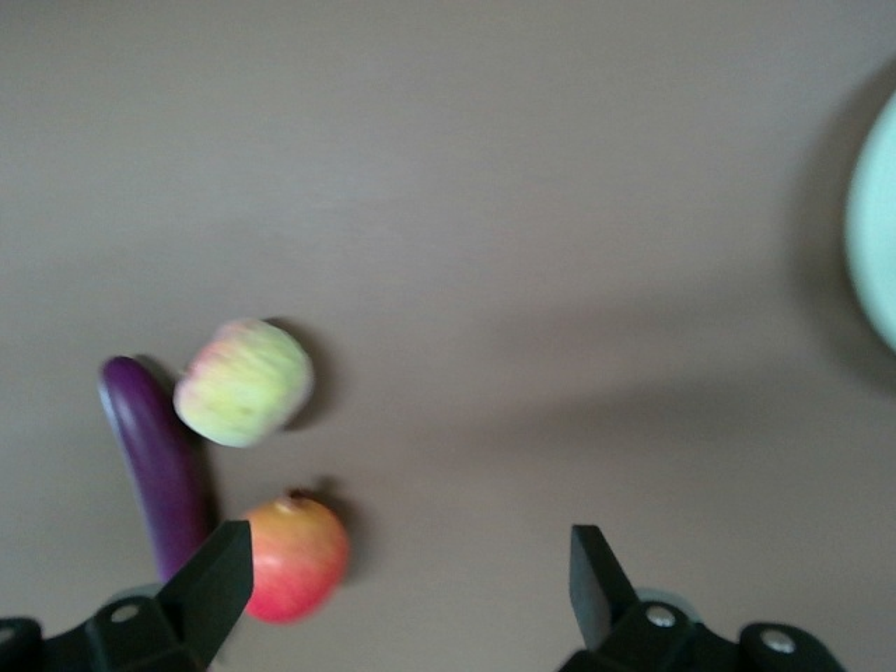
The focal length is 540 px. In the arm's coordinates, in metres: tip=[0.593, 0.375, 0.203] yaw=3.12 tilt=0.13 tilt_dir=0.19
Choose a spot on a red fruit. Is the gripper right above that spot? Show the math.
Red fruit: pixel (300, 539)
Where the gripper would land: (472, 382)
Gap right in the image ≈ -0.105 m
Gap up in the image ≈ -0.091 m
Image right, in the arm's axes = (cos(yaw), sin(yaw)) = (cos(3.12), sin(3.12)) = (-1.000, 0.022)
Image up, in the arm's axes = (-sin(yaw), cos(yaw)) = (-0.022, -1.000)
Move = gap right * image right + gap up * image up = -0.105 * (-1.000, 0.022) + (-0.091) * (-0.022, -1.000) = (0.107, 0.089) m
Goal = tip + move = (0.593, 0.375) + (0.107, 0.089) = (0.700, 0.464) m
Distance to move = sqrt(0.107^2 + 0.089^2) = 0.139 m
Lined up (within 0.02 m)? 0.139 >= 0.02, so no
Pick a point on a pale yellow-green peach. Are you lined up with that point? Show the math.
Pale yellow-green peach: pixel (247, 381)
Where the gripper would land: (472, 382)
Gap right in the image ≈ -0.125 m
Gap up in the image ≈ 0.013 m
Image right, in the arm's axes = (cos(yaw), sin(yaw)) = (cos(3.12), sin(3.12)) = (-1.000, 0.022)
Image up, in the arm's axes = (-sin(yaw), cos(yaw)) = (-0.022, -1.000)
Move = gap right * image right + gap up * image up = -0.125 * (-1.000, 0.022) + 0.013 * (-0.022, -1.000) = (0.125, -0.016) m
Goal = tip + move = (0.593, 0.375) + (0.125, -0.016) = (0.718, 0.359) m
Distance to move = sqrt(0.125^2 + (-0.016)^2) = 0.126 m
Lined up (within 0.02 m)? 0.126 >= 0.02, so no
